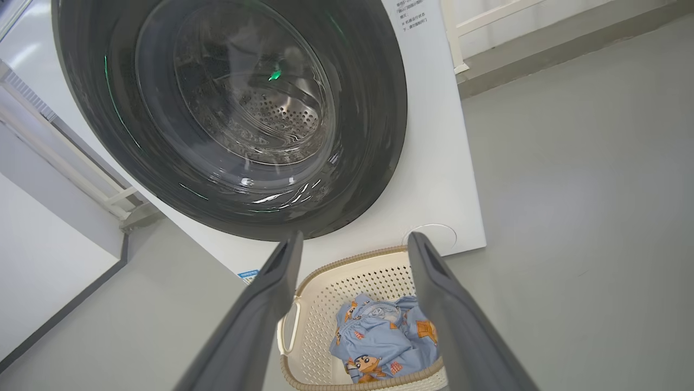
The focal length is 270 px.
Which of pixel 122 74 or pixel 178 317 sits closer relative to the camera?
pixel 122 74

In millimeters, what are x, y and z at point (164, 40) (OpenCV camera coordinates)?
(-239, -207, 352)

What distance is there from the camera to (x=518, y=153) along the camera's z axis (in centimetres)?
70.9

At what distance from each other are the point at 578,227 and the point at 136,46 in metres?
0.765

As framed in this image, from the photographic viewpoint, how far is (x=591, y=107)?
0.714 metres

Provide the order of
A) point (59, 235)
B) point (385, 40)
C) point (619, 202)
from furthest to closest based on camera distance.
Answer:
point (59, 235) > point (619, 202) > point (385, 40)

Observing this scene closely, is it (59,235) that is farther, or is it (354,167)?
(59,235)

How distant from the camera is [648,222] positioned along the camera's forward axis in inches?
17.68

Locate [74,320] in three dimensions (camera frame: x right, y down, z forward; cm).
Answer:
(-116.0, 53.0, 111.7)

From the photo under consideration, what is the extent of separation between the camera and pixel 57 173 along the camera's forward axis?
1414 mm

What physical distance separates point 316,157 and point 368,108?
0.146 meters

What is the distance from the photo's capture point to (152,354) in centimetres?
74.9

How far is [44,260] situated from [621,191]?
211.1 centimetres

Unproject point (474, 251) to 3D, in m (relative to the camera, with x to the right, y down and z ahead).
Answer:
(0.266, 0.114, 0.558)

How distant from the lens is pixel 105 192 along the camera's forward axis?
1547 millimetres

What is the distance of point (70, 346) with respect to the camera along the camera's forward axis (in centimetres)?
96.9

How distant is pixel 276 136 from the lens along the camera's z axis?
0.472m

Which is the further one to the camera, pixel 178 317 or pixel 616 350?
pixel 178 317

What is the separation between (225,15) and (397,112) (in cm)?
24.6

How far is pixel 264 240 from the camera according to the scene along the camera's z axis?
509 mm

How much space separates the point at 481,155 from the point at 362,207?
1.675 ft

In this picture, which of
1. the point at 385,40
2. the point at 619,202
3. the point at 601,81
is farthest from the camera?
the point at 601,81

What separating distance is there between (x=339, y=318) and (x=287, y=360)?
0.483 feet
